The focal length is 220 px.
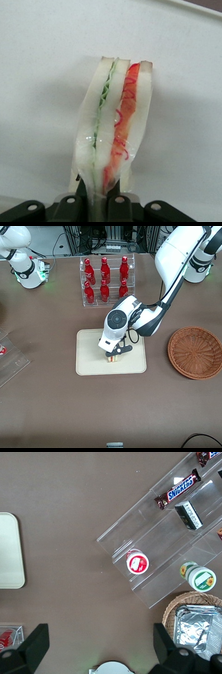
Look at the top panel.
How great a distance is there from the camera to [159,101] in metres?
0.23

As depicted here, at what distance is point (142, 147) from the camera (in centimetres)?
24.2

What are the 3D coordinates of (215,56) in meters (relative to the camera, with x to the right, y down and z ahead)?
(0.106, -0.055, 0.215)

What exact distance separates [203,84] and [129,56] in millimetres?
83

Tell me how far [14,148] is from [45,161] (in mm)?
36

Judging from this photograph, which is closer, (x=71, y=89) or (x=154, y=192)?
(x=71, y=89)

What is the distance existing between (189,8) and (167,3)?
22 millimetres

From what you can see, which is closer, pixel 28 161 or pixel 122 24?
pixel 122 24

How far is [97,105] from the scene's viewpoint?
0.551 feet

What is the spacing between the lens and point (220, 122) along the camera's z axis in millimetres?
235

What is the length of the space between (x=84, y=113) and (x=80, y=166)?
0.131 feet

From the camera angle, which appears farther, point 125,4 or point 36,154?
point 36,154

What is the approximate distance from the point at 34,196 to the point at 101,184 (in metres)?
0.15

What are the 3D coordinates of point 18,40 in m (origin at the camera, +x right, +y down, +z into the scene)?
(-0.088, -0.067, 0.208)

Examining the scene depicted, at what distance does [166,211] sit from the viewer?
0.342ft

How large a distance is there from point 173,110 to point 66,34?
133 millimetres

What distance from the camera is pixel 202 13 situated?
0.20 m

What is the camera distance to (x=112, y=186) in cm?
13.3

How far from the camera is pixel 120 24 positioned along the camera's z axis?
20.5 cm

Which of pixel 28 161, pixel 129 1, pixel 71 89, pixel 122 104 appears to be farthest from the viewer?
pixel 28 161

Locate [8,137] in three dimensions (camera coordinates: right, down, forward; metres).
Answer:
(-0.110, 0.029, 0.235)

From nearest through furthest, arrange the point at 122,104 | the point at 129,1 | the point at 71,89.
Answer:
the point at 122,104, the point at 129,1, the point at 71,89

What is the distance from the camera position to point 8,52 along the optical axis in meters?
0.21
